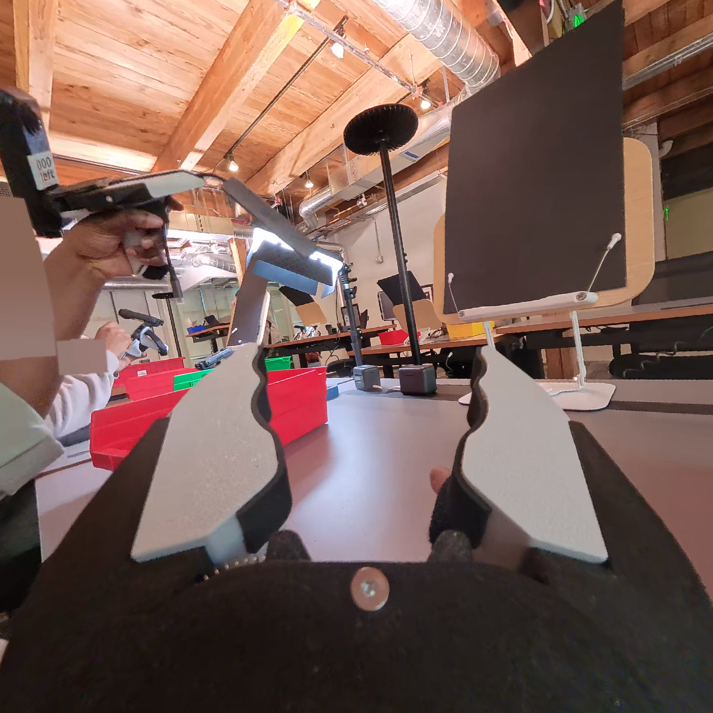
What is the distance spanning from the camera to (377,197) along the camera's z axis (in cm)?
464.5

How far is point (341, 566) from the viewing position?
0.173 ft

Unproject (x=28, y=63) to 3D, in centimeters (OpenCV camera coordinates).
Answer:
(-230.8, -206.8, 246.7)

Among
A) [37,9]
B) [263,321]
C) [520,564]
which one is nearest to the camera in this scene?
[520,564]

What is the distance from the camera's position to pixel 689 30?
11.100 ft

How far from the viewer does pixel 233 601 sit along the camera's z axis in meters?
0.05

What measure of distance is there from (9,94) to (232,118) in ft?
14.53

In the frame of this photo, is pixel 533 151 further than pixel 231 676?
Yes

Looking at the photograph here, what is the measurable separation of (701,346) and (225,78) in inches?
155.73

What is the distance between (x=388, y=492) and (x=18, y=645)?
0.980ft

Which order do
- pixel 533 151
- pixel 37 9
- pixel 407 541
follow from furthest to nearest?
pixel 37 9, pixel 533 151, pixel 407 541

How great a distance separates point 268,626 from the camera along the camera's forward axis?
0.04 m

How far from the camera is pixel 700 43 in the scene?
282.8 cm

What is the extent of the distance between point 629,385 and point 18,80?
454.0 centimetres

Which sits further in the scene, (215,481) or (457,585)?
(215,481)

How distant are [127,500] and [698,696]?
9.7cm

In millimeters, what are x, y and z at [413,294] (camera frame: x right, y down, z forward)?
(391, -411, 2186)

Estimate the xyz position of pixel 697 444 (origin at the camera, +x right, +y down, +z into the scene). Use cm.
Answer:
(34.0, 8.8, 30.8)

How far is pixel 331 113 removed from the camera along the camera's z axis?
3841 millimetres

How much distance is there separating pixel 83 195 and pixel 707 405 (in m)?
0.75

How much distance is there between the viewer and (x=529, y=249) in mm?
523

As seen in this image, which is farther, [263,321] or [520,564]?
[263,321]

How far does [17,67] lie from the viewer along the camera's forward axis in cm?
274.5
